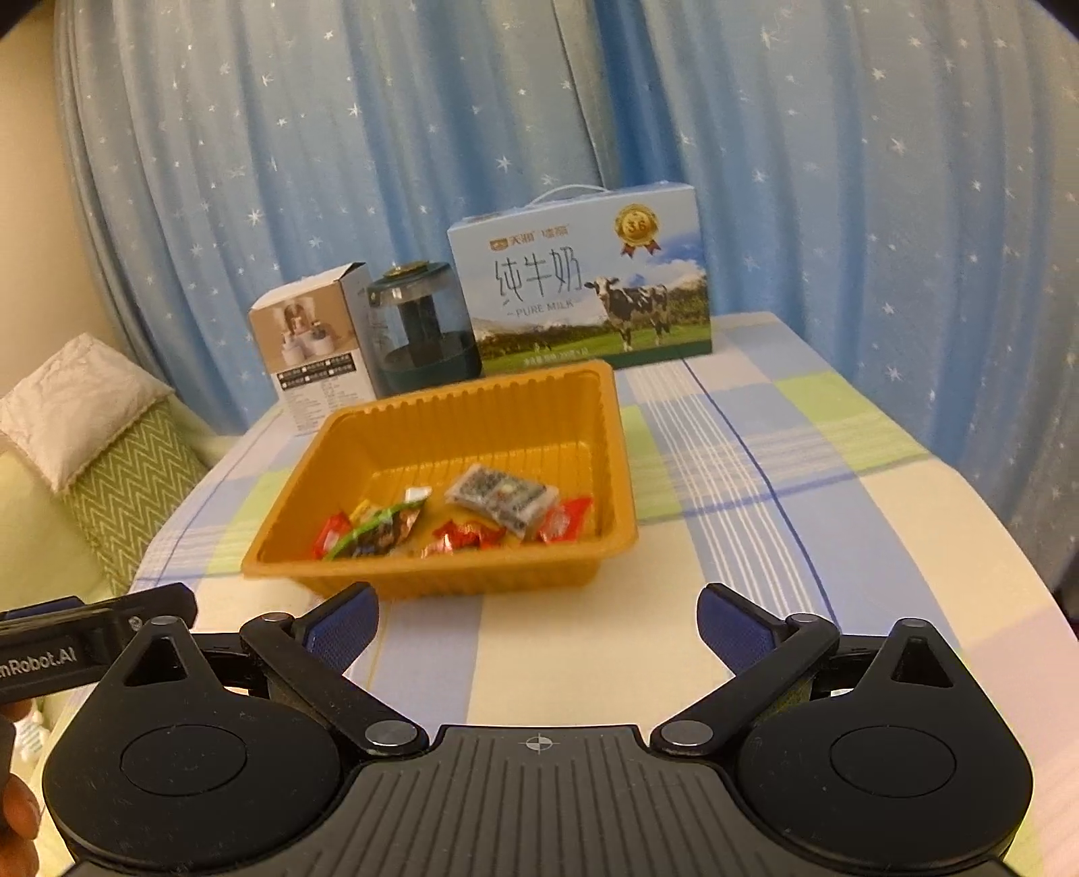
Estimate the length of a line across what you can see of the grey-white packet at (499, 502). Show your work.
Real size ≈ 4.2 cm
Opposite edges: (490, 521), (513, 475)
Size in pixels = √((513 - 490)² + (521 - 475)²) = 51 px
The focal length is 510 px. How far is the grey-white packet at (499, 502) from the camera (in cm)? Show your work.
Distance from the camera = focal length · real size / size in pixels = 510 · 4.2 / 51 = 42.0 cm
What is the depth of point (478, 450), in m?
0.47
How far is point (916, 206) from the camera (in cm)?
51.4
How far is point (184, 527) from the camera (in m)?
0.49
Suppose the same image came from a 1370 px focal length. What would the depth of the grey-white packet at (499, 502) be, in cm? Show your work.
Distance from the camera = focal length · real size / size in pixels = 1370 · 4.2 / 51 = 112.8 cm
